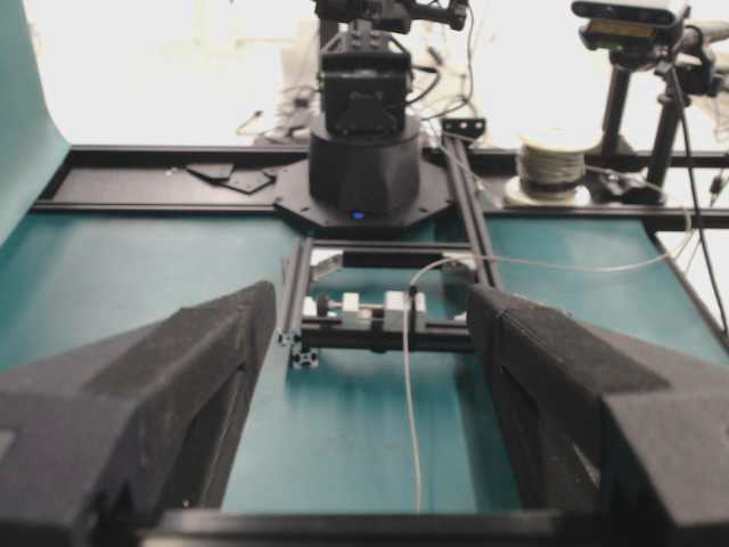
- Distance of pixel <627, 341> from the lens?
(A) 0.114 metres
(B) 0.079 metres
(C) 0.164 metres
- (A)
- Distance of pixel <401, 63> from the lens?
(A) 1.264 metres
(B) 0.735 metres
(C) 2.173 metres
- (B)
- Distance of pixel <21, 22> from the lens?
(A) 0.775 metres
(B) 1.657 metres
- (A)
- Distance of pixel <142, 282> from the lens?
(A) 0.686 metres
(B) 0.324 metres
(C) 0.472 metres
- (A)
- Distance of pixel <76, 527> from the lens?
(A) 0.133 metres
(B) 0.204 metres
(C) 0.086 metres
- (C)
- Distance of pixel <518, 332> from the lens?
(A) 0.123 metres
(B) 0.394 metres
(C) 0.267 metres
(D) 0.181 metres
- (A)
